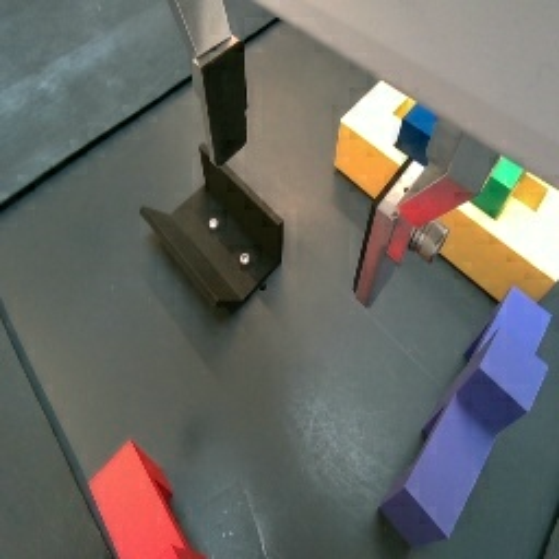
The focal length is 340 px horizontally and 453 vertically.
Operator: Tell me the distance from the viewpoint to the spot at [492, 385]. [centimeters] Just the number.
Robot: 20.2
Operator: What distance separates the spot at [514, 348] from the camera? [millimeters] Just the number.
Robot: 208
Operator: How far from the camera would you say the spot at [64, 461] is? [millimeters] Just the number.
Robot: 268
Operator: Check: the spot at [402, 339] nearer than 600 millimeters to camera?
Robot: yes
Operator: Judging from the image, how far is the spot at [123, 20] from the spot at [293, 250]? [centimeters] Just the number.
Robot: 39.3
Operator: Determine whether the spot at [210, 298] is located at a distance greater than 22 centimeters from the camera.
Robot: yes
